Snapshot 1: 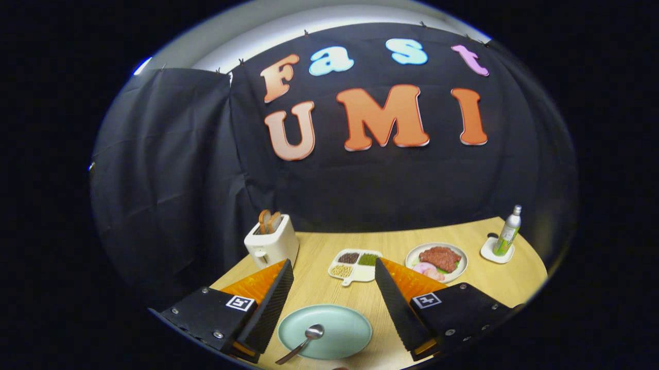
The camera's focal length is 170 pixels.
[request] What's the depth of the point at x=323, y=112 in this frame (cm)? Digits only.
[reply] 62.8
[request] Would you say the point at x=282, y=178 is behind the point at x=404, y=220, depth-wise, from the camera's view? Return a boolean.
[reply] true
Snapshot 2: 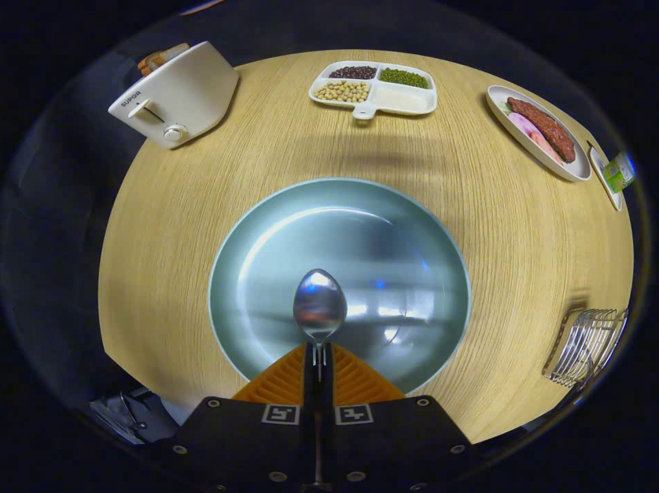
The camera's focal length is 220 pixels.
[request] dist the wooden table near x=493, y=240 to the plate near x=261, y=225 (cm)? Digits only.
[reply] 21.6
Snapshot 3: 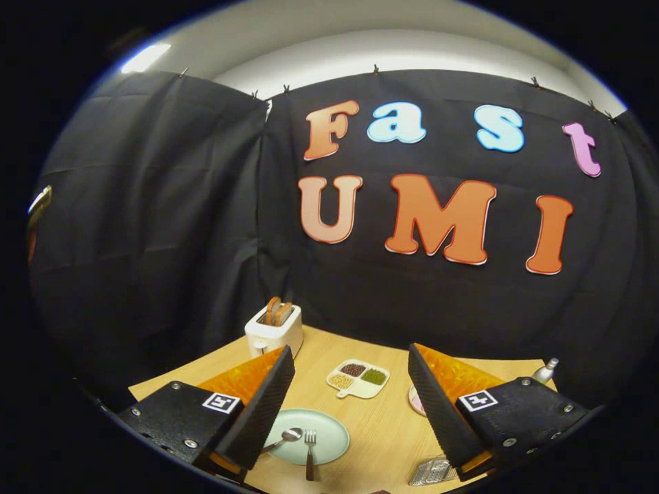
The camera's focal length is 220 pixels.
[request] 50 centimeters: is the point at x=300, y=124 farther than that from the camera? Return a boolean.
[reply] true
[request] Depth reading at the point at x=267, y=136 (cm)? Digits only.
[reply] 95.4
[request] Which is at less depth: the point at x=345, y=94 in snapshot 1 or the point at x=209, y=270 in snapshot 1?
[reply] point at x=345, y=94 in snapshot 1
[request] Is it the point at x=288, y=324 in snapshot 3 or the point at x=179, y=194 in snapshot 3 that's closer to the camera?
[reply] point at x=288, y=324 in snapshot 3
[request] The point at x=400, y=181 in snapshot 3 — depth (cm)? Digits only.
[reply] 67.4
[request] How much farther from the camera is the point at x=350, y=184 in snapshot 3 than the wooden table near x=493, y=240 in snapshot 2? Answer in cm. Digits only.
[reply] 59.9
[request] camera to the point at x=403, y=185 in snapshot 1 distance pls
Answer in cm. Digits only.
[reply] 64.0
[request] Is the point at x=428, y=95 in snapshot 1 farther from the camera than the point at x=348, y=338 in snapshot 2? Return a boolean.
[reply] true
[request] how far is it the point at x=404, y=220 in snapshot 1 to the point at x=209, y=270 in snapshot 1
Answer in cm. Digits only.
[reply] 111.0
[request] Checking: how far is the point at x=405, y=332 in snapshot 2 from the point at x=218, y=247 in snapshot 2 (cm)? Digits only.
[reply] 20.5
